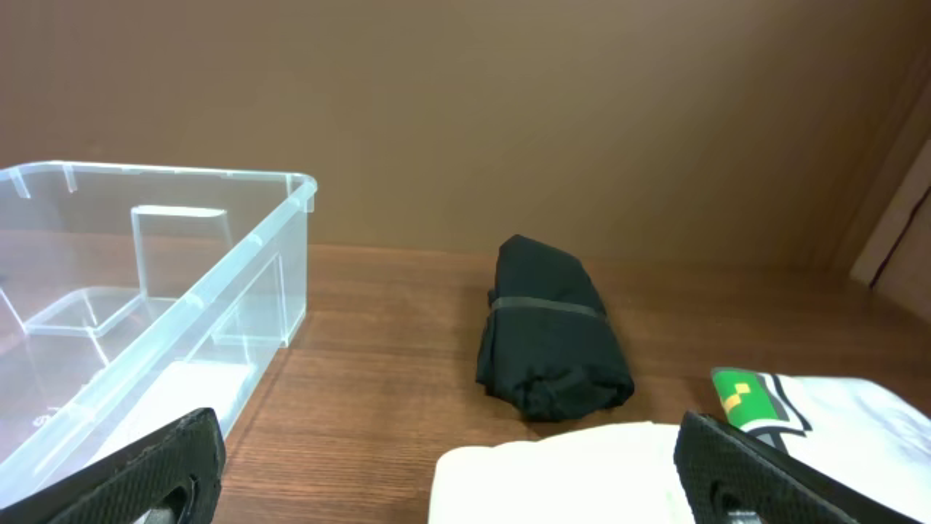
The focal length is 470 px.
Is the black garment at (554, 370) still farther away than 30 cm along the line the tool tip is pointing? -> no
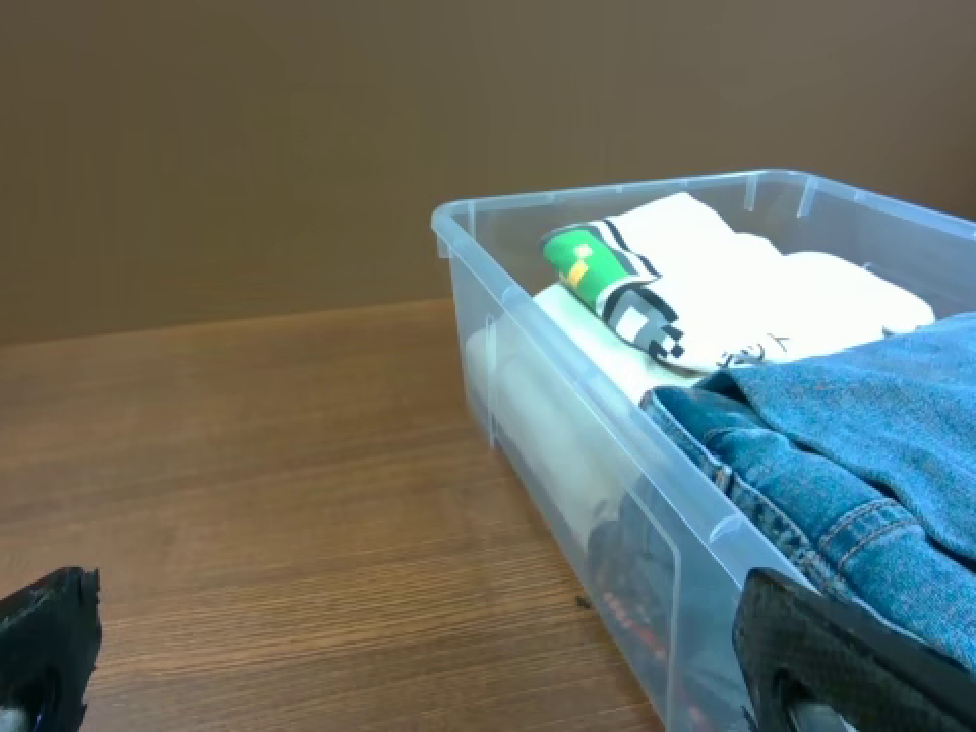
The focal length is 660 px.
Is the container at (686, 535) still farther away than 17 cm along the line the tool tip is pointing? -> no
